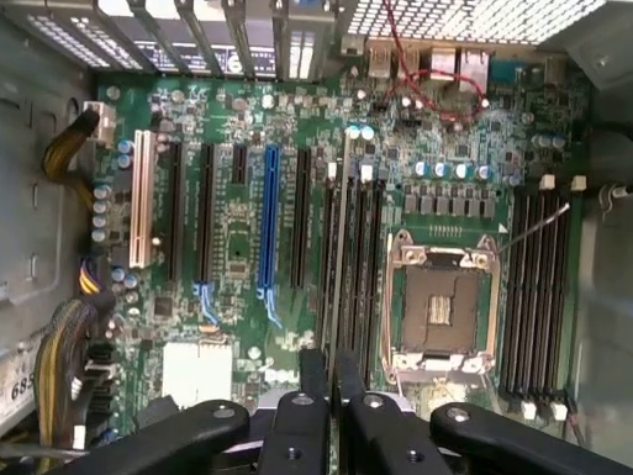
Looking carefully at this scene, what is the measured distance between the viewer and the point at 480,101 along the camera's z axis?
316 mm

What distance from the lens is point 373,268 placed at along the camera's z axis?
32.1 cm

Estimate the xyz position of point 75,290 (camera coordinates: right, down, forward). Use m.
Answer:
(-0.155, 0.034, 0.303)

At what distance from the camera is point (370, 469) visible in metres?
0.09

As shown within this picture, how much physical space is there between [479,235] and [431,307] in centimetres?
5.8

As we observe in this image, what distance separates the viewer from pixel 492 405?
330mm

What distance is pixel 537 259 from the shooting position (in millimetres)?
330

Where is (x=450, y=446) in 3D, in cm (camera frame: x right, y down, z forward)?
(2.7, 4.2, 10.0)

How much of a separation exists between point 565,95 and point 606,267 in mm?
114

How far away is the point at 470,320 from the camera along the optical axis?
0.33 meters

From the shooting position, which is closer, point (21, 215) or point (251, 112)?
point (21, 215)

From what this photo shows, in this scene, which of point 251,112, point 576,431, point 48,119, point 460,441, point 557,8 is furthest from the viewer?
point 576,431

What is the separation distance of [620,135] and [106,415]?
1.200 ft

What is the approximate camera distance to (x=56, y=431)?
0.24 m

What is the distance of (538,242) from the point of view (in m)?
0.33

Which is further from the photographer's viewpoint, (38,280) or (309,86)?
(309,86)

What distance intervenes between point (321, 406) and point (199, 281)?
0.21 meters

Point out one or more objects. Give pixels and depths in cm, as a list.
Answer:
- ram (337, 244): 31.4 cm
- socket (438, 307): 32.7 cm
